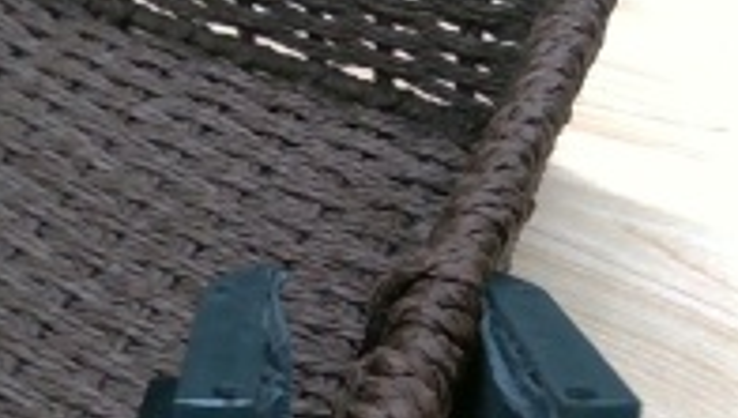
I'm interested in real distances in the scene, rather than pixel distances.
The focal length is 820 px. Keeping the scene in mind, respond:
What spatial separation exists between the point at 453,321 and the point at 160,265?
0.148m

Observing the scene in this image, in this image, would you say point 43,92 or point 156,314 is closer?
point 156,314

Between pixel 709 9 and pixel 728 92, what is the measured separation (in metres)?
0.048

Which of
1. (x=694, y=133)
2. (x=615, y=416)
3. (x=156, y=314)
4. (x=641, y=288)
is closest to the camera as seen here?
(x=615, y=416)

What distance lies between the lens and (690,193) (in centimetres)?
27.4

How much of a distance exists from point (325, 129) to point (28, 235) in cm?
9.5

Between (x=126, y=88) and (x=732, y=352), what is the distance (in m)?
0.200

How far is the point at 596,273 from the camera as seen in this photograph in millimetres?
250

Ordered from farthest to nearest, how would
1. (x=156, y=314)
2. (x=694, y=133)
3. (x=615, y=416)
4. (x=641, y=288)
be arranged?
(x=694, y=133) → (x=641, y=288) → (x=156, y=314) → (x=615, y=416)

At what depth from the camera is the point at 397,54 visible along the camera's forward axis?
9.87 inches

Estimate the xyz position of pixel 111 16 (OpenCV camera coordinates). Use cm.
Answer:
(-9.1, -6.7, 28.6)

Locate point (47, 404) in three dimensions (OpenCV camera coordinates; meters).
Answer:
(-0.080, 0.048, 0.193)

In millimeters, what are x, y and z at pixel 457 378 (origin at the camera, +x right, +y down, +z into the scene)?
(10, 19, 92)

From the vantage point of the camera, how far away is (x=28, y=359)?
20.1 cm

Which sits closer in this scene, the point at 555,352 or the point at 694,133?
the point at 555,352

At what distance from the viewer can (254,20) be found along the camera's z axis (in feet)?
0.867

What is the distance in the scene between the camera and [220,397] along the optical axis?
7.4cm

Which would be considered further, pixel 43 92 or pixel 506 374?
pixel 43 92

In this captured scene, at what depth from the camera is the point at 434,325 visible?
0.298 ft

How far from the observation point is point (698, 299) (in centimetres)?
24.6

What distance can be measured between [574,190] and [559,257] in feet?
0.095

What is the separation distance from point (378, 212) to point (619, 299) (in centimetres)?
7.5

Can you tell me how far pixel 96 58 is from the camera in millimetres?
274
